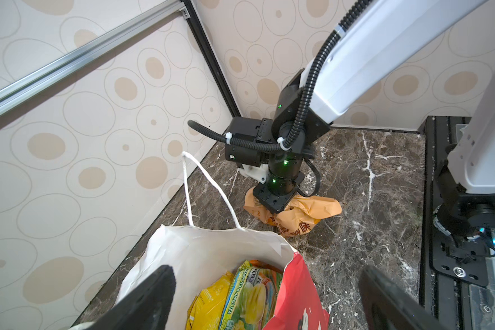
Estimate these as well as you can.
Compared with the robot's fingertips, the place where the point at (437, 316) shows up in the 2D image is lower.
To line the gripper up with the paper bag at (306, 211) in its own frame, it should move 8.4 cm right and 15.9 cm down.
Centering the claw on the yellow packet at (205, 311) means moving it 9.7 cm left and 23.7 cm down.
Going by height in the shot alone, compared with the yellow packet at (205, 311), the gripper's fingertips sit higher.
